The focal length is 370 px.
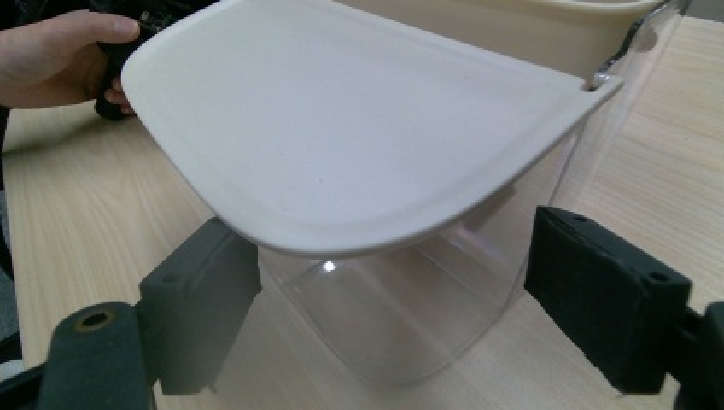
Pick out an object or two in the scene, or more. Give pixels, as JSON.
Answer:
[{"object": "lid", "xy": [342, 128]}]

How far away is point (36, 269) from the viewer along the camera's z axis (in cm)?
23.4

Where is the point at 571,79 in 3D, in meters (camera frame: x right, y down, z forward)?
(0.059, -0.035, 0.104)

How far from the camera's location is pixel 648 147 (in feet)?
0.83

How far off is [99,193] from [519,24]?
0.30 meters

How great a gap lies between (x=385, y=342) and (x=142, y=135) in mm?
290

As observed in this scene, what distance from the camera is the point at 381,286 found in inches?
7.90

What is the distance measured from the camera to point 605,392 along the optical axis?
154 millimetres

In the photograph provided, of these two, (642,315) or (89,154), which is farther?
(89,154)

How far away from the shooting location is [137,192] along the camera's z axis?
0.28 meters

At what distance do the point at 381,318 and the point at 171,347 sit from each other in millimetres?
133

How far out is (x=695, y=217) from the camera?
0.689 feet

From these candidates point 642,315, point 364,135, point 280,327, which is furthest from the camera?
point 280,327

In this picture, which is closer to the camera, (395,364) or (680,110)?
(395,364)

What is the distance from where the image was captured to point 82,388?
4.9 centimetres

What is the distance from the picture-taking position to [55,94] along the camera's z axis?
0.31 meters

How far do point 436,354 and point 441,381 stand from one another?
0.040 ft

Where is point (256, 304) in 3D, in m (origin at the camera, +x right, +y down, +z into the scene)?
(-0.056, 0.054, 0.200)
